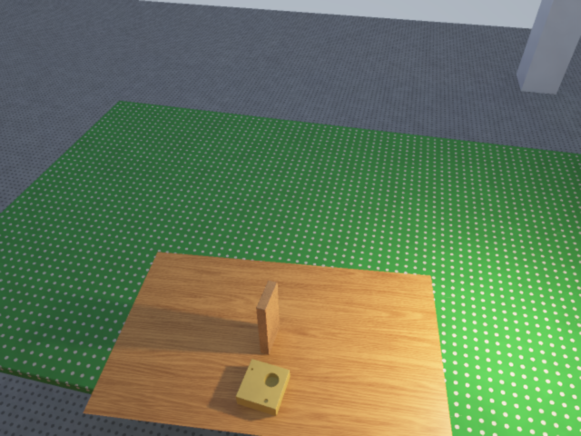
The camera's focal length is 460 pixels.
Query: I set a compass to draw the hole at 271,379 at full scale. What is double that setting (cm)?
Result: 3.0
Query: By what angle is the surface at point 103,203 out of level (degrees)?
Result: 0
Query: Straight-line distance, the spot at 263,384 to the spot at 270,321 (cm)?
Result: 11.9
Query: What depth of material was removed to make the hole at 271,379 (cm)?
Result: 1.6
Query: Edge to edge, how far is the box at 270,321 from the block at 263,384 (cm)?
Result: 3.3
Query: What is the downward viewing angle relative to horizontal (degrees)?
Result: 43
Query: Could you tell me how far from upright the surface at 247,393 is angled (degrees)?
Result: 89
